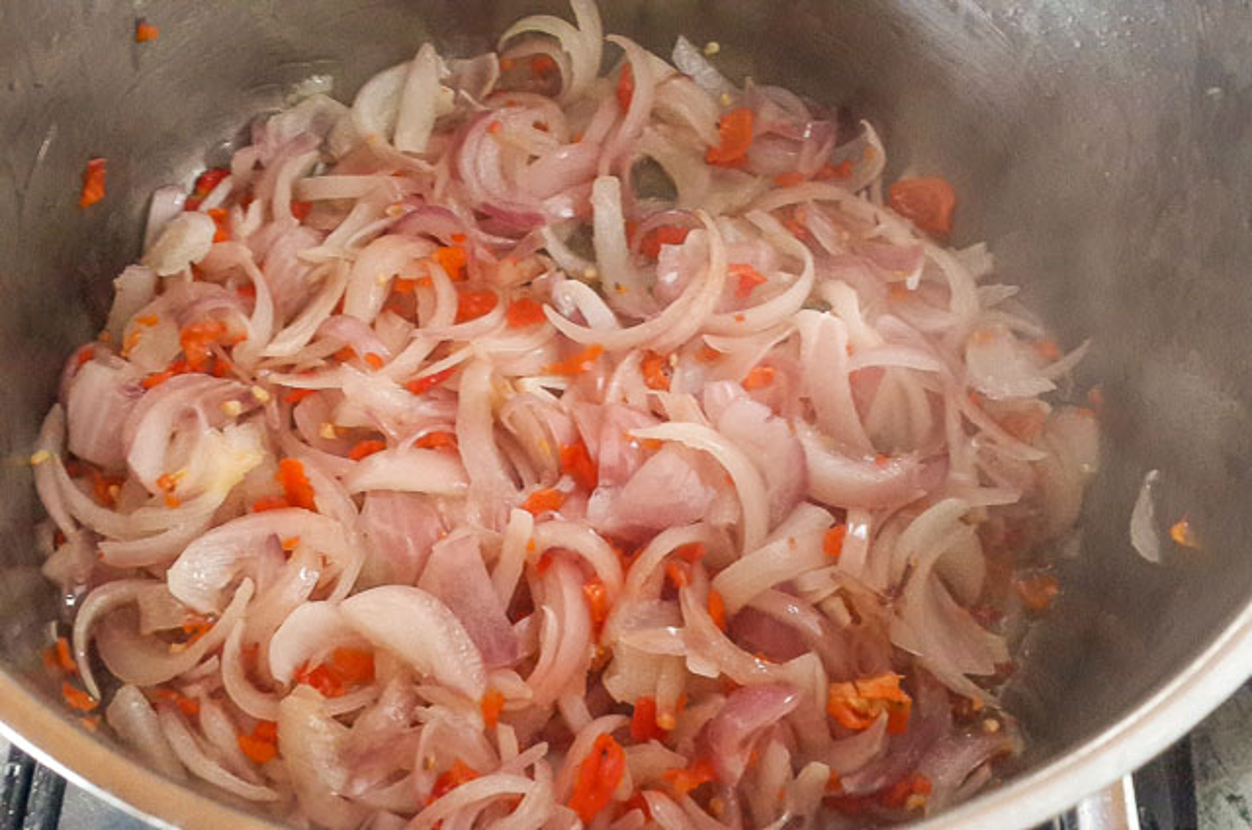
the chopped red pepper at pixel (597, 778) - width: 0.8cm.
width (the sliced onion at pixel (243, 541)): 1.1cm.
true length of the chopped red pepper at pixel (597, 778): 1.6cm.
